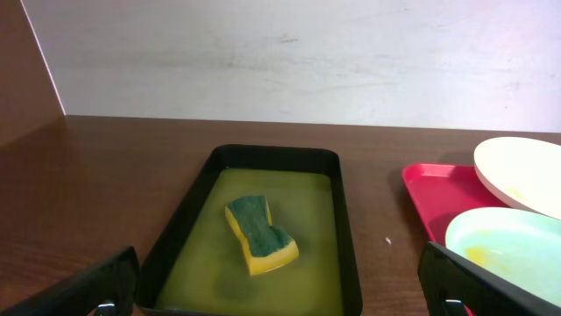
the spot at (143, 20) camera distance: 54.6 cm
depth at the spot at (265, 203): 35.1 cm
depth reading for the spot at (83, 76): 60.8 cm
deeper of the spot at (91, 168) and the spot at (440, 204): the spot at (91, 168)
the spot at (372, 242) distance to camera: 32.8 cm
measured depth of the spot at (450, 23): 51.2 cm
